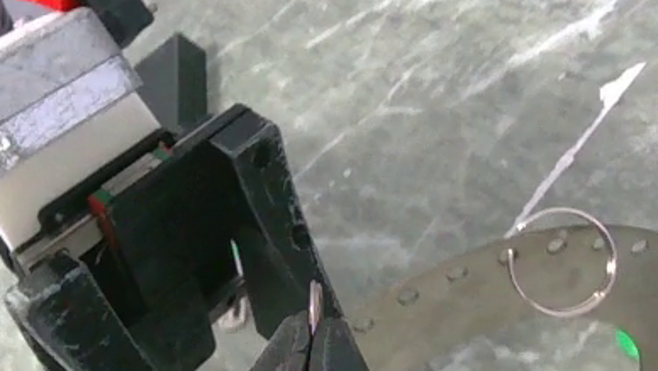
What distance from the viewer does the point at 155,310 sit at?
245 millimetres

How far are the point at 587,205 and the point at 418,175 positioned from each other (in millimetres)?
87

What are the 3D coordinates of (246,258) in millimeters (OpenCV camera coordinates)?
(-29, 26, 257)

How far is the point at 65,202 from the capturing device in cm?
21.7

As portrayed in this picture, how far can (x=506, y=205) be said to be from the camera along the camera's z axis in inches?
12.16

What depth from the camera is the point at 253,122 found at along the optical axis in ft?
0.79

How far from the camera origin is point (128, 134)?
8.94 inches

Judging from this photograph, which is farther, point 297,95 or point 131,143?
point 297,95

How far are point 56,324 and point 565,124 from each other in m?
0.21

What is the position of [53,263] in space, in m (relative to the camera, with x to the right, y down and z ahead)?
(-0.078, 0.022, 0.210)

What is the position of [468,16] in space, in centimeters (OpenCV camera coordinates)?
(6.9, -8.3, 36.9)

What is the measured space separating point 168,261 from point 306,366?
0.14 meters

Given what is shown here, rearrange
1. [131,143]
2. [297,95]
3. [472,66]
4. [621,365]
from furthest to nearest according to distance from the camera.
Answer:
1. [297,95]
2. [472,66]
3. [621,365]
4. [131,143]

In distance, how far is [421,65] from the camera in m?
0.38

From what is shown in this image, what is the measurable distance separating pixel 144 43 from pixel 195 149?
0.37 m

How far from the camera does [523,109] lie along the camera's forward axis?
325 mm

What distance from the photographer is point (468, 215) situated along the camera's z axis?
0.32 metres

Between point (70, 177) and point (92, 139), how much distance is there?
0.041 feet

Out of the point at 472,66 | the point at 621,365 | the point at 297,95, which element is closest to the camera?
the point at 621,365

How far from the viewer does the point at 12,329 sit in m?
0.53

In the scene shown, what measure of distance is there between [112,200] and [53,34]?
56mm

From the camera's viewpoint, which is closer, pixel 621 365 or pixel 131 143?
pixel 131 143
